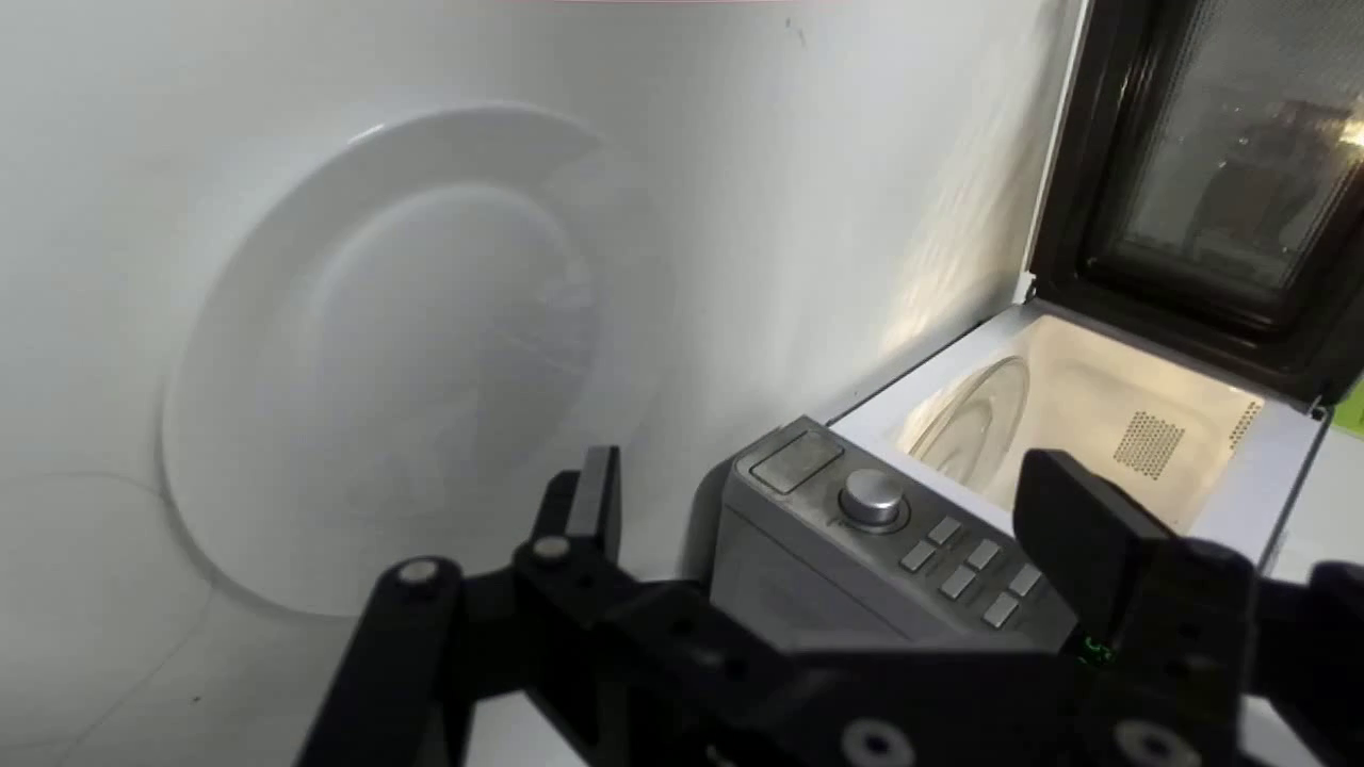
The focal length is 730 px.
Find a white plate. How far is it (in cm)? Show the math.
Position in the image: (423, 349)
Edge pixels: (214, 563), (615, 155)
Size in pixels = √((615 - 214)² + (563 - 155)²) = 572 px
True size ≈ 19.6 cm
Depth = focal length · true size / size in pixels = 730 · 19.6 / 572 = 25.0 cm
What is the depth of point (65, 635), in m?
0.212
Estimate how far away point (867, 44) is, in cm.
35.9
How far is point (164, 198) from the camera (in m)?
0.181
